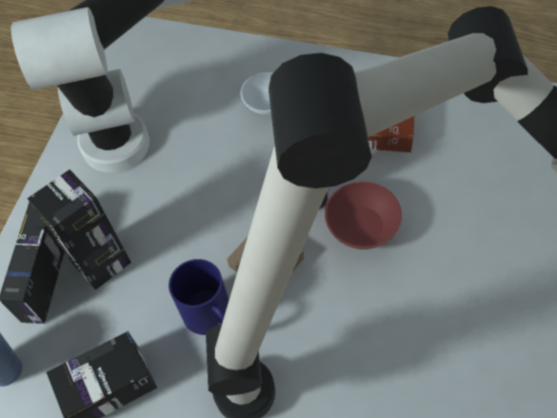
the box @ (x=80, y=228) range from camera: 102.6 centimetres.
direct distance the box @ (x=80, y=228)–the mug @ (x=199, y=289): 21.0 centimetres.
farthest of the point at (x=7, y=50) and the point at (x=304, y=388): The point at (x=7, y=50).
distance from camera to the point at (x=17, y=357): 108.2 centimetres.
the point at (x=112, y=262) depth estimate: 113.8 centimetres.
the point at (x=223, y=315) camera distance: 102.2 centimetres.
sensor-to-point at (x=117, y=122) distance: 118.2 centimetres.
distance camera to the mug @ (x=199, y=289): 113.2 centimetres.
